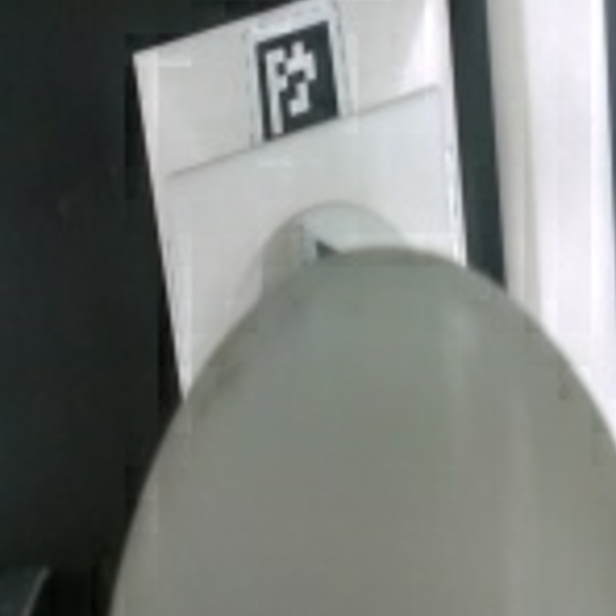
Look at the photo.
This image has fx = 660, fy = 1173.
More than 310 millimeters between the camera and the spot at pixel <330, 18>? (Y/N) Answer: N
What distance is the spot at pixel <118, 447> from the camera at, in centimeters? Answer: 20.0 centimeters
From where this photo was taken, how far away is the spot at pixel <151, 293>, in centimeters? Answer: 19.4 centimeters
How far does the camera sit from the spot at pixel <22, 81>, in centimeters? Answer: 18.6 centimeters
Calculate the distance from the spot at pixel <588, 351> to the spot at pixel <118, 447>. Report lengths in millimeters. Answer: 135 millimeters
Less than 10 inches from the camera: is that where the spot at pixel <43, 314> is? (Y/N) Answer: Y
